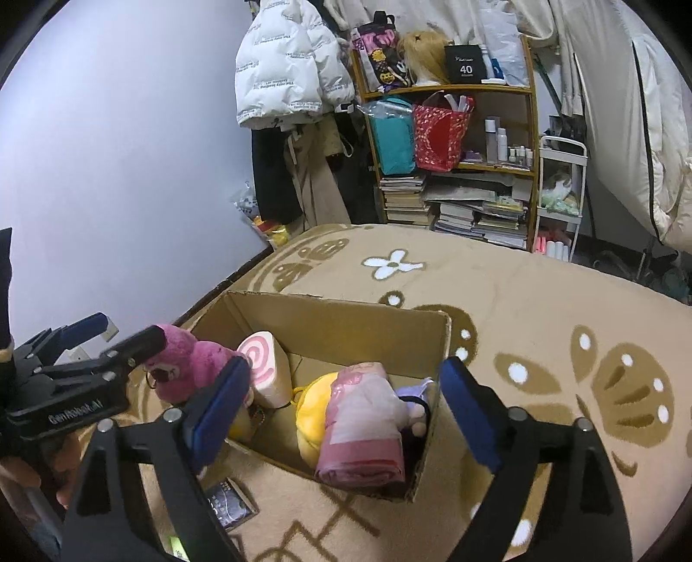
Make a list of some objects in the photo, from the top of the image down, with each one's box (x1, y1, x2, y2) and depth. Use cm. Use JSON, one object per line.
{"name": "red patterned bag", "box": [413, 91, 474, 172], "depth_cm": 78.2}
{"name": "teal bag", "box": [370, 97, 415, 175], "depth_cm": 89.2}
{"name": "cardboard box", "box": [191, 289, 451, 500], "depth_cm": 28.0}
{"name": "pink swirl roll toy", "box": [237, 331, 292, 409], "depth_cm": 24.6}
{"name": "pink plastic-wrapped roll", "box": [316, 363, 409, 489], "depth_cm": 12.9}
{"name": "yellow plush toy", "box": [294, 373, 337, 469], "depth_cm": 23.6}

